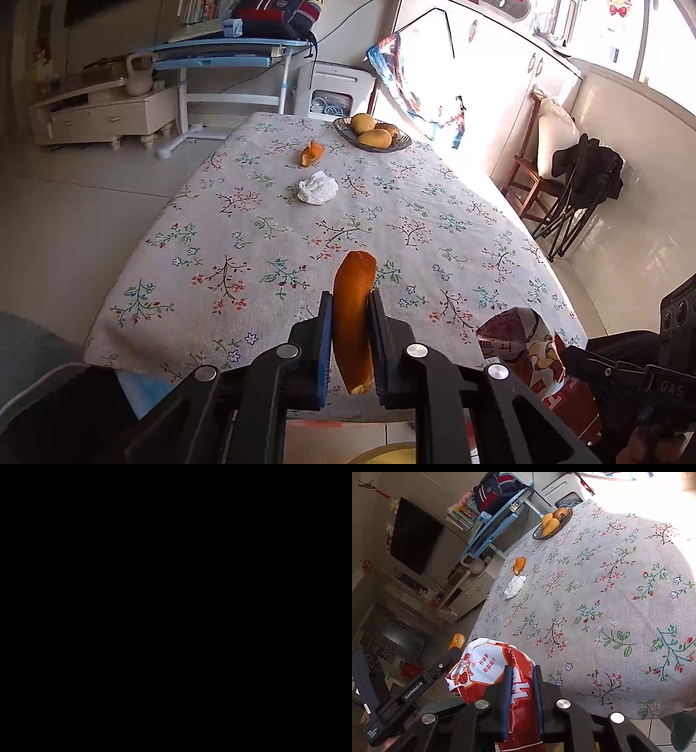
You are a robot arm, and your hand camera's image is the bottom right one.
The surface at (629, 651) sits 0.119 m from the camera.
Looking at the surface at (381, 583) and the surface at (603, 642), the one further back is the surface at (381, 583).
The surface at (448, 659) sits 0.200 m from the camera.
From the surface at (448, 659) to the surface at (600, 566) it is 0.236 m.
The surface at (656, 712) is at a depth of 0.096 m.
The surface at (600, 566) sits 0.213 m from the camera.
